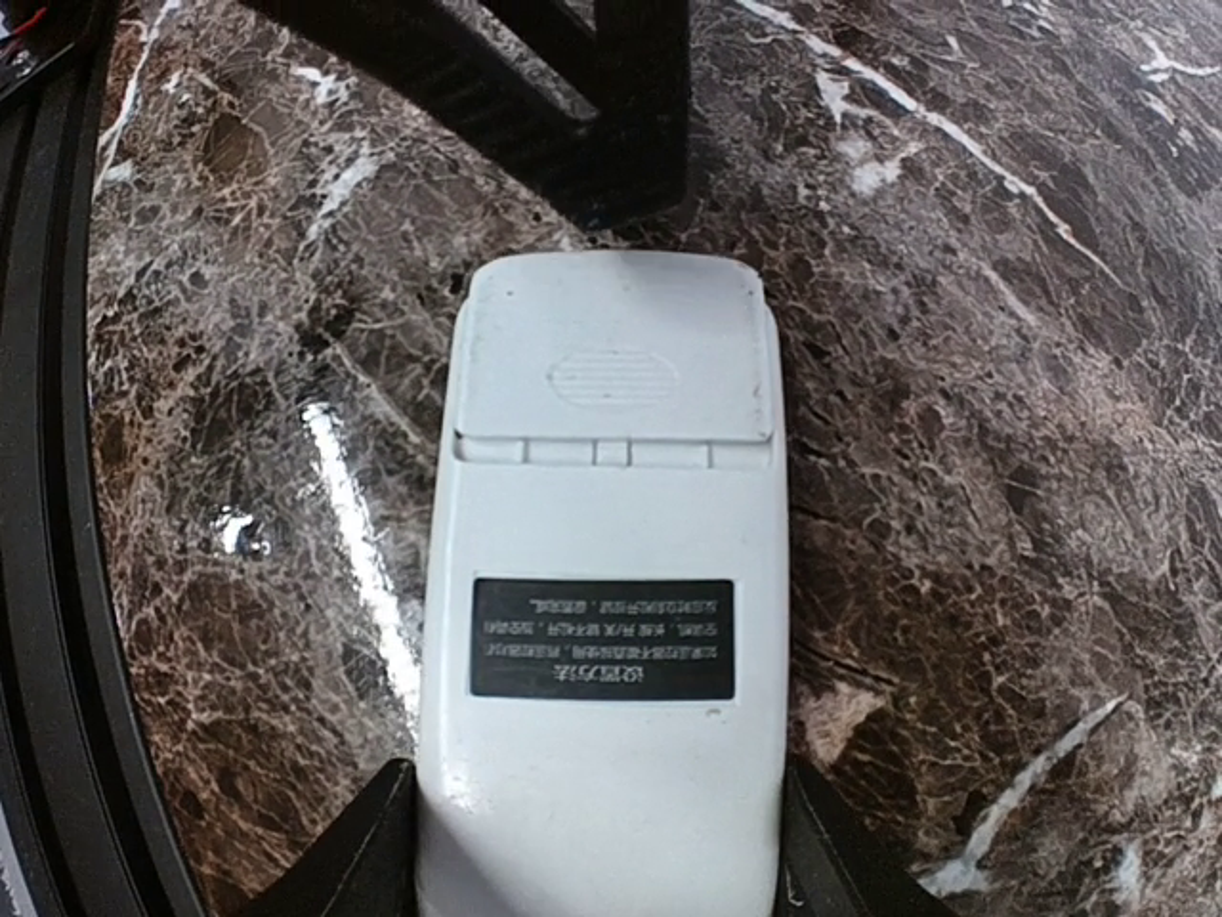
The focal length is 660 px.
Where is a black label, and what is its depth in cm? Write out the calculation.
Position in the image: (604, 637)
Endpoints: (472, 639), (734, 639)
Size in the image = 734 - 472 = 262 px
Physical size ≈ 3.7 cm
Distance = focal length × physical size / size in the image = 660 × 3.7 / 262 = 9.3 cm
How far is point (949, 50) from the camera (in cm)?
14.6
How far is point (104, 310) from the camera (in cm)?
13.7
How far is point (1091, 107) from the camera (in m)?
0.14
